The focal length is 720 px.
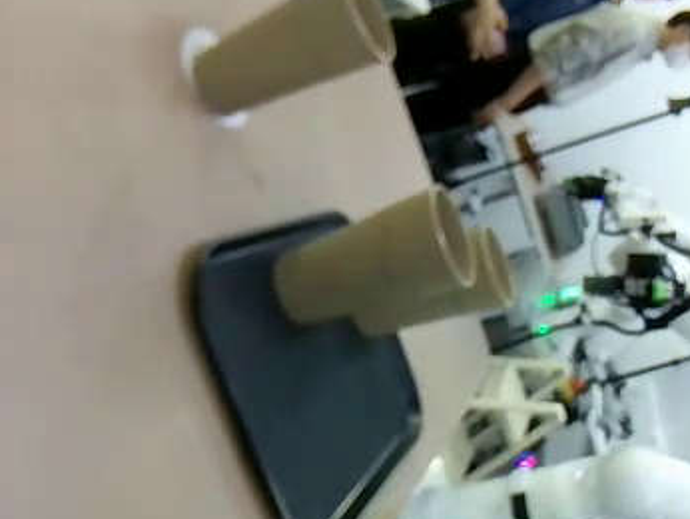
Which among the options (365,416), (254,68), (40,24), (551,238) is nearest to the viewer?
(40,24)

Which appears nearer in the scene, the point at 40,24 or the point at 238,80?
the point at 40,24

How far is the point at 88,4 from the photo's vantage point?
515 mm

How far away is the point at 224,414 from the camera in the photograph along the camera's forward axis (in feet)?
1.696

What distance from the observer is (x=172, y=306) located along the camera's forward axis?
19.82 inches

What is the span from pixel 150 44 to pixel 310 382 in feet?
1.053

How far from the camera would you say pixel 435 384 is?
92.5cm

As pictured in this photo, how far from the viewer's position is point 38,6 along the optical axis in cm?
46.4

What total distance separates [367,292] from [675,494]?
584mm

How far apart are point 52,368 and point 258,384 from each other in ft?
0.679

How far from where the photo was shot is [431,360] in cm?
93.2

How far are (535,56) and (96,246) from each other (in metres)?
2.278

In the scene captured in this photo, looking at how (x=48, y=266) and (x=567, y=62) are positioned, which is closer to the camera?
(x=48, y=266)

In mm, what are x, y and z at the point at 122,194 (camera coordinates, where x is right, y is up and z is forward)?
(-155, 47, 493)

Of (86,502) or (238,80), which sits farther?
(238,80)

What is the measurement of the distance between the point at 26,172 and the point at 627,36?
2413 mm

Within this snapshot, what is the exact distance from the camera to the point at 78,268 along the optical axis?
1.422ft

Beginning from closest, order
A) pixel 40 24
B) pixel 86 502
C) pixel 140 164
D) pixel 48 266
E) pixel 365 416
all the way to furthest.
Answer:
pixel 86 502
pixel 48 266
pixel 40 24
pixel 140 164
pixel 365 416

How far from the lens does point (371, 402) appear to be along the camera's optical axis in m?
0.733

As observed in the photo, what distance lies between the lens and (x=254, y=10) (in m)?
0.784

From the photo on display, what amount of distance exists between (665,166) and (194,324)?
3337 mm

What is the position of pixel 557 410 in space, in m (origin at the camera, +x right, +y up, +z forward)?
(0.609, -0.428, 2.006)

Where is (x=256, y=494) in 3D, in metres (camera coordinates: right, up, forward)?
(-0.067, -0.169, 0.514)
